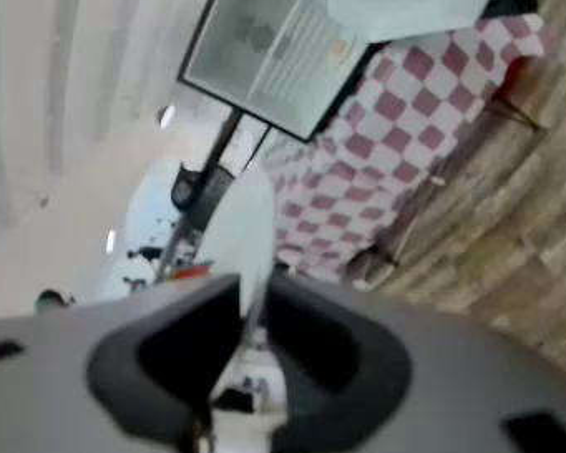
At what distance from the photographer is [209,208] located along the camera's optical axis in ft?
4.944

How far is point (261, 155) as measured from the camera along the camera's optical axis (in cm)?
141.6

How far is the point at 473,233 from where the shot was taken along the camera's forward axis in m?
0.939

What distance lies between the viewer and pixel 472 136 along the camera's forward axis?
100.4 cm

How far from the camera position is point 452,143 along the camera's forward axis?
0.661m

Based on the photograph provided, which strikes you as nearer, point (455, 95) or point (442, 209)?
point (455, 95)

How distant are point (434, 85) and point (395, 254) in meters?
0.911

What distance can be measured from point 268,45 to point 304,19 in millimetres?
154

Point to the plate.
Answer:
(248, 243)

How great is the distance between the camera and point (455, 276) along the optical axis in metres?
0.966

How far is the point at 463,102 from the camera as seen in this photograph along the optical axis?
0.568 metres

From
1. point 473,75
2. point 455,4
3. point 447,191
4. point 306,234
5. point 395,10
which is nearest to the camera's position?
point 455,4

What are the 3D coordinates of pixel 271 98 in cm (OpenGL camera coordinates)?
(-3.4, 45.4, -81.9)

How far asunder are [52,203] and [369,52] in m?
4.502

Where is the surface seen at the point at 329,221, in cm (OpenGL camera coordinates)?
(16.0, 1.5, -88.1)

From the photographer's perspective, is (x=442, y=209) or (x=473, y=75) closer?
(x=473, y=75)

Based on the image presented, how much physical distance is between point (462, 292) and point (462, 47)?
0.856 m

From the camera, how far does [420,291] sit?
1.099 metres
